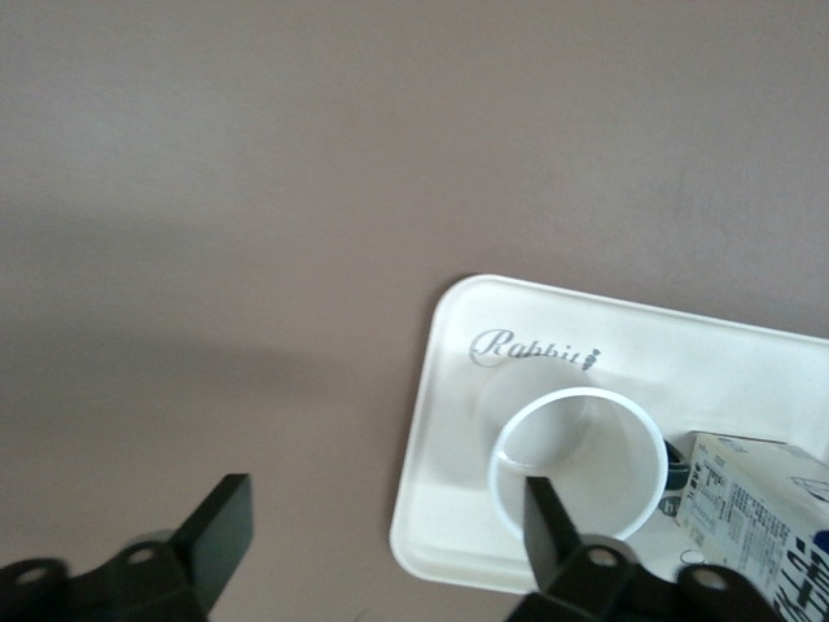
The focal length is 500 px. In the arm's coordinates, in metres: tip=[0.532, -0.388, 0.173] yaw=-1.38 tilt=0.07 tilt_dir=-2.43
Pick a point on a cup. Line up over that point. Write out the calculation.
Cup: pixel (577, 460)
Where the gripper would land: (394, 371)
Gap right in the picture ≈ 0.122 m
Gap up in the picture ≈ -0.063 m
Picture right, in the arm's axes = (cos(yaw), sin(yaw)) = (cos(-1.38), sin(-1.38)) = (0.190, -0.982)
Picture up, in the arm's axes = (-sin(yaw), cos(yaw)) = (0.982, 0.190)
Move = gap right × picture right + gap up × picture up = 0.122 × (0.190, -0.982) + (-0.063) × (0.982, 0.190) = (-0.039, -0.132) m
New position = tip + move = (0.532, -0.388) + (-0.039, -0.132) = (0.493, -0.520) m
Length of the move = √((-0.039)² + (-0.132)²) = 0.138 m
Lined up to begin with (within 0.02 m)? 0.138 ≥ 0.02, so no
